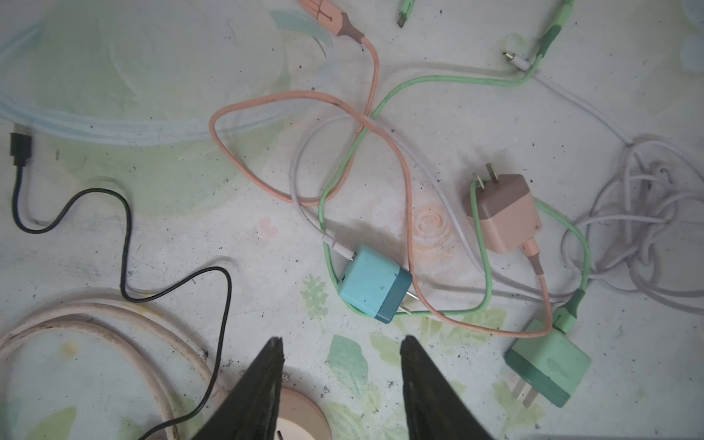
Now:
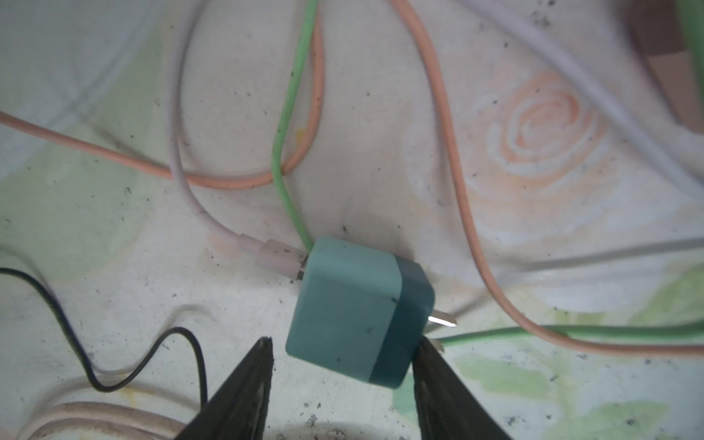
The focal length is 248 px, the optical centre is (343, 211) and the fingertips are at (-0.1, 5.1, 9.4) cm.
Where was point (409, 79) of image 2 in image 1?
[383, 186]
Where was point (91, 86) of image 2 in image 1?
[239, 127]
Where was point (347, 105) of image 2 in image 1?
[355, 185]
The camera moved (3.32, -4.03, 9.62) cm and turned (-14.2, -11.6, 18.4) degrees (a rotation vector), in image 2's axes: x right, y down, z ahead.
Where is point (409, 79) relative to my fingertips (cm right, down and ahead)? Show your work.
In image 1: (383, 186)
Lens distortion: small, but non-square pixels can throw off triangulation
Depth by eye ≈ 8.8 cm
Right of the camera ≈ 2.3 cm
Down from the camera ≈ -4.4 cm
Offset = (right, down, depth) − fingertips = (2.3, -4.4, 8.8) − (-0.1, 5.1, 9.4) = (2.4, -9.5, -0.6) cm
Would the fingertips close on that exact spot? no
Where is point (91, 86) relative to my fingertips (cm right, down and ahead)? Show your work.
In image 1: (239, 127)
Lens distortion: small
Corrected for the turn = (239, 127) rotated by (14.2, 11.6, -18.4) degrees = (255, 94)
Disparity in x = 255 − 91 = 164 px
Pixels from centre = 255 − 343 = -88 px
Depth = (focal length × move right − pixels from centre × move ahead) ÷ disparity = (248 × 3.32 − (-88) × 9.62) ÷ 164 = (823.36 − (-846.56)) ÷ 164 = 1669.92 ÷ 164 = 10.2 cm
Right of the camera ≈ -10.4 cm
Down from the camera ≈ -4.8 cm
Offset = (right, down, depth) − fingertips = (-10.4, -4.8, 10.2) − (-0.1, 5.1, 9.4) = (-10.3, -9.9, 0.8) cm
Would the fingertips close on that exact spot? no
